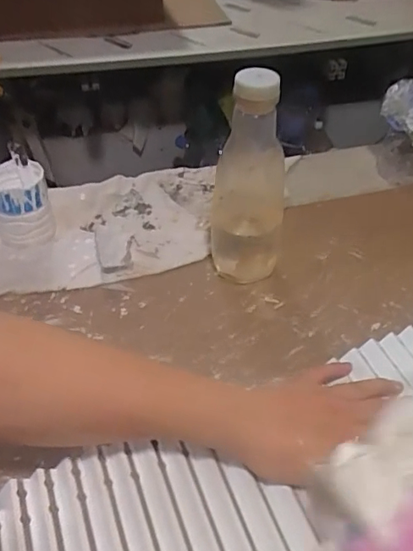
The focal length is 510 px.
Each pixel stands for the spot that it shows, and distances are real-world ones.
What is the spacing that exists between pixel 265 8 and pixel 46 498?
1.43 meters

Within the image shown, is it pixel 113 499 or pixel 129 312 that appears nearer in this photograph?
pixel 113 499

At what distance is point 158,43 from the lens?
136.9 cm

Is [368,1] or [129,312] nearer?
[129,312]

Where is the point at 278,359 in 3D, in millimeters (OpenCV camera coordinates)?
(72, 84, 512)

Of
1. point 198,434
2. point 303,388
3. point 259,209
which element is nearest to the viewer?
point 198,434

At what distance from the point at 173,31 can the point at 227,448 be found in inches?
48.68

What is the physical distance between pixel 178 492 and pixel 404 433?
0.557ft

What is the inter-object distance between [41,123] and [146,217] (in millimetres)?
1151

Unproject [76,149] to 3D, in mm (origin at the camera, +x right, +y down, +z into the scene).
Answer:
(-425, -413, 1694)

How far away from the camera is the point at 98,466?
0.39 meters

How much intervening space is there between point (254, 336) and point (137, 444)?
180mm

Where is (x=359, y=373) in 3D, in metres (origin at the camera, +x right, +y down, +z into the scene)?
(0.137, 0.088, 0.456)

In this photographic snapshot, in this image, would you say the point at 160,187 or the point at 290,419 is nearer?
the point at 290,419

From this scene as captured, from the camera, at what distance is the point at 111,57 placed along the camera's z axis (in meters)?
1.24

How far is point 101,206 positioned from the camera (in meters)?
0.70

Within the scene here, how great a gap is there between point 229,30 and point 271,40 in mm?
187

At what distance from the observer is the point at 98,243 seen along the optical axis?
0.61 metres

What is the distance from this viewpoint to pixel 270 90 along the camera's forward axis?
17.27 inches

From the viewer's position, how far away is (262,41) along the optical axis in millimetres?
1260

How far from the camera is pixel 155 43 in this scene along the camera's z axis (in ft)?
4.44

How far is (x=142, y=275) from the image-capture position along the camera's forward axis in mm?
600

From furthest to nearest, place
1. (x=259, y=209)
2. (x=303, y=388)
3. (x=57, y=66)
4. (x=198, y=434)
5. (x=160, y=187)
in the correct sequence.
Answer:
1. (x=57, y=66)
2. (x=160, y=187)
3. (x=259, y=209)
4. (x=303, y=388)
5. (x=198, y=434)
